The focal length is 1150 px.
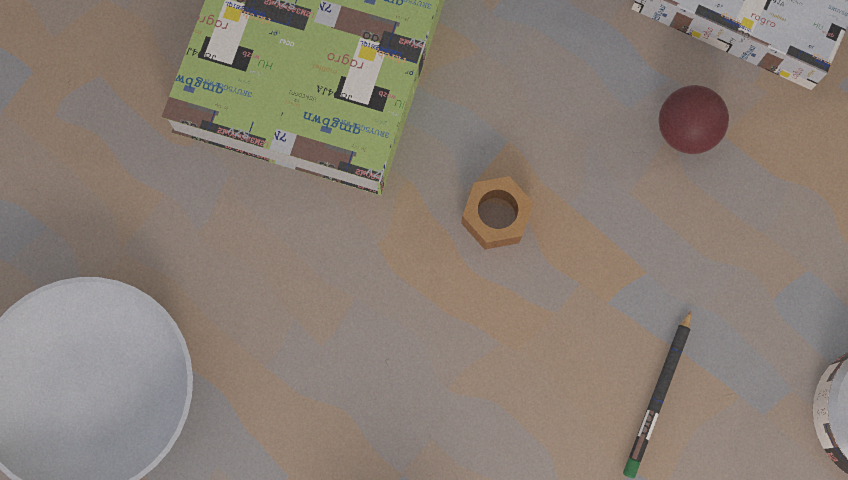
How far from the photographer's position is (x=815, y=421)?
0.691 m

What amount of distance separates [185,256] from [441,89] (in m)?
0.194

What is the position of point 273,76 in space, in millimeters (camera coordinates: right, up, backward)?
(-93, 101, -712)

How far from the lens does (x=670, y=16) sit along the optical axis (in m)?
0.741

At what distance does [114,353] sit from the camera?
27.57 inches

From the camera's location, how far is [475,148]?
73.5cm

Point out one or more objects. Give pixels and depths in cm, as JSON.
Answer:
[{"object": "pen", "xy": [657, 398], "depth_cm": 69.4}, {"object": "nut", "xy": [505, 193], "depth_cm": 71.3}]

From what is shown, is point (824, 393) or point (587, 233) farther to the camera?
point (587, 233)

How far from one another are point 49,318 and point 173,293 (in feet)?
0.244

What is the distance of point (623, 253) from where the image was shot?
0.721 meters

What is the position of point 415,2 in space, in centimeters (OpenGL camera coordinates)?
(-0.5, 14.9, -72.3)

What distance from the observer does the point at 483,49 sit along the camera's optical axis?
0.750 metres

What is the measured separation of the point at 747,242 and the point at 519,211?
14.7cm

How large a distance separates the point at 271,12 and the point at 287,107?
6.3cm

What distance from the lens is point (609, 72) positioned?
74.7 centimetres

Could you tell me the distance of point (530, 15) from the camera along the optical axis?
2.479 feet
